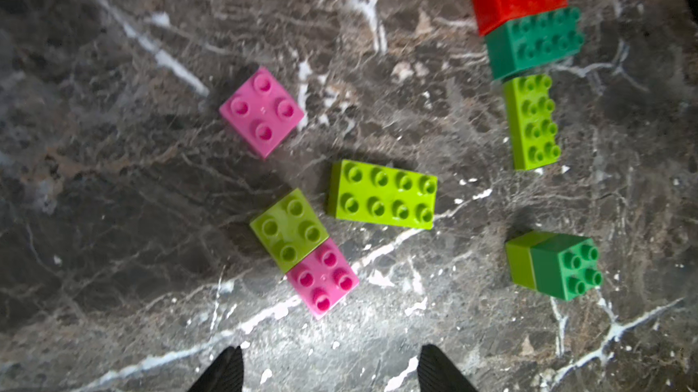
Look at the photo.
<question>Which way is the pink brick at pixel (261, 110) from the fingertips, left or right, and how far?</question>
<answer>Looks like 3.3 cm to the left.</answer>
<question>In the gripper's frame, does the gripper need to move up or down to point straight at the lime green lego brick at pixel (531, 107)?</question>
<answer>To aim directly at the lime green lego brick at pixel (531, 107), the end effector must shift, in its own frame, up.</answer>
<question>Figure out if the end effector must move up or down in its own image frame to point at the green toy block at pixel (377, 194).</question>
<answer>Should be up.</answer>
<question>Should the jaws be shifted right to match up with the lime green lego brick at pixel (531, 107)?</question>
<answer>Yep.</answer>
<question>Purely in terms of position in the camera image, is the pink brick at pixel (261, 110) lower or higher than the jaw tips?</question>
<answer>In the camera image, the pink brick at pixel (261, 110) appears higher than the jaw tips.</answer>
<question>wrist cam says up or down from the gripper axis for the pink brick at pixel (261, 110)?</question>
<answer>Up.</answer>
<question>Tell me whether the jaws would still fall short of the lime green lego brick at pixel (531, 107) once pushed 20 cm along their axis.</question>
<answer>Nope.</answer>
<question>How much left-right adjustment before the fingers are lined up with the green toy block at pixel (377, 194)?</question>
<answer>For the green toy block at pixel (377, 194): 3.0 cm to the right.</answer>
